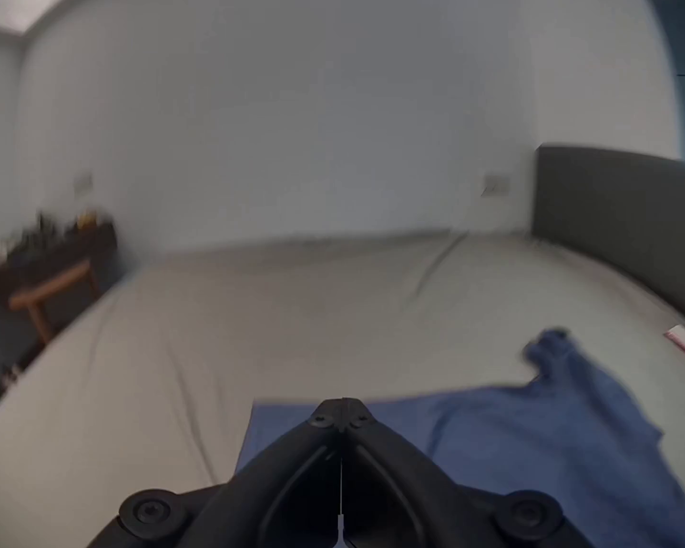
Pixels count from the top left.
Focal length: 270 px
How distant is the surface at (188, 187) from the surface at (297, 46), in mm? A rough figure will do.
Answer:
796 mm
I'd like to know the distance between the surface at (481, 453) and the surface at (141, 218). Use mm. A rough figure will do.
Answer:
1536 mm
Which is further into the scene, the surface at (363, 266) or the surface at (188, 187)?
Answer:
the surface at (188, 187)
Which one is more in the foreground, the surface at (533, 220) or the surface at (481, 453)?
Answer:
the surface at (481, 453)
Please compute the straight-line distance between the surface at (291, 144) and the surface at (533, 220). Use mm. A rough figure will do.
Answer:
1288 mm
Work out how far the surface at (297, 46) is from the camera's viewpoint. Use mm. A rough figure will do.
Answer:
888 mm
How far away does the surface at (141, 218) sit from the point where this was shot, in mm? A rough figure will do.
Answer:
1101 mm
